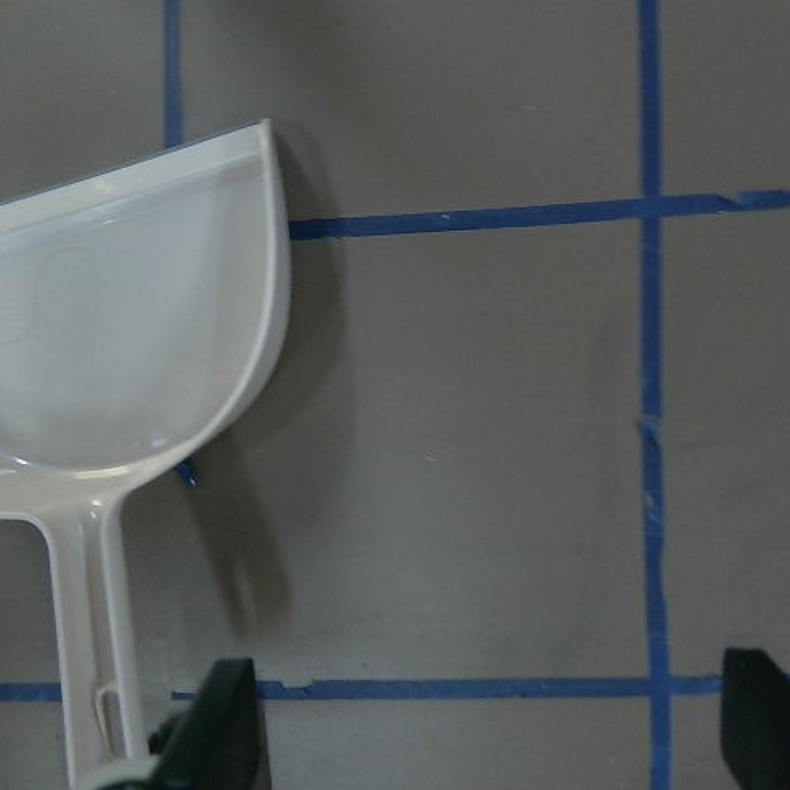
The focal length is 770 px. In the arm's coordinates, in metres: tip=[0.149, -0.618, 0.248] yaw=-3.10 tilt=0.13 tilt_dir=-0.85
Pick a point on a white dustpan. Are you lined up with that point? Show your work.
White dustpan: pixel (96, 346)
Where the gripper would land: (489, 497)
Offset right in the picture ~ -0.213 m
Offset up in the picture ~ 0.087 m
Picture right, in the arm's axes = (cos(yaw), sin(yaw)) = (cos(-3.10), sin(-3.10)) = (-0.999, -0.042)
Picture up, in the arm's axes = (-sin(yaw), cos(yaw)) = (0.042, -0.999)
Move = offset right * picture right + offset up * picture up = -0.213 * (-0.999, -0.042) + 0.087 * (0.042, -0.999) = (0.216, -0.078) m
Goal = tip + move = (0.149, -0.618) + (0.216, -0.078) = (0.365, -0.696) m
Length of the move = sqrt(0.216**2 + (-0.078)**2) = 0.230 m
Lined up (within 0.02 m)? 0.230 >= 0.02, so no
